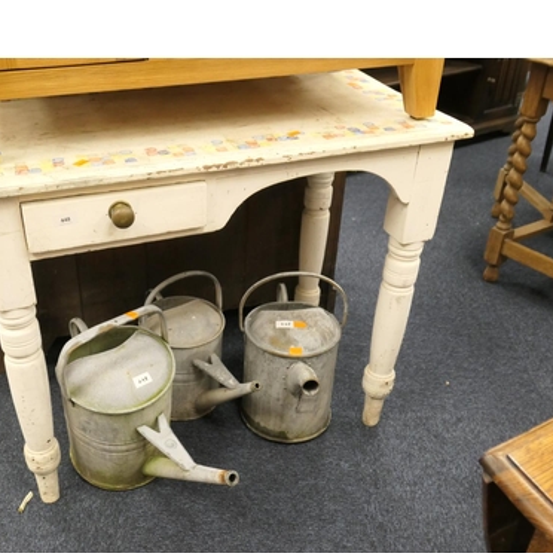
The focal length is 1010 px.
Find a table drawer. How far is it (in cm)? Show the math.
Location: (100, 223)
Endpoints: (26, 229), (205, 204)
Apparent span = sqrt((205 - 26)^2 + (229 - 204)^2) = 181 px
Physical span ≈ 32.3 cm
Depth = focal length * physical span / apparent span = 1010 * 32.3 / 181 = 180.2 cm
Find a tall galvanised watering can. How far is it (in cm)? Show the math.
Location: (125, 406)
Endpoints: (95, 326), (152, 479)
Apparent span = sqrt((152 - 95)^2 + (479 - 326)^2) = 163 px
Physical span ≈ 33.5 cm
Depth = focal length * physical span / apparent span = 1010 * 33.5 / 163 = 207.6 cm
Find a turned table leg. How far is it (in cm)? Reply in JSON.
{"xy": [20, 335], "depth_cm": 186.4}
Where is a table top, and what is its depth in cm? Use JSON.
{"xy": [189, 133], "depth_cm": 191.3}
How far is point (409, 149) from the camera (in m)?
1.954
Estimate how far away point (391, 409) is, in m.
2.415
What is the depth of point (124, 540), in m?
2.070
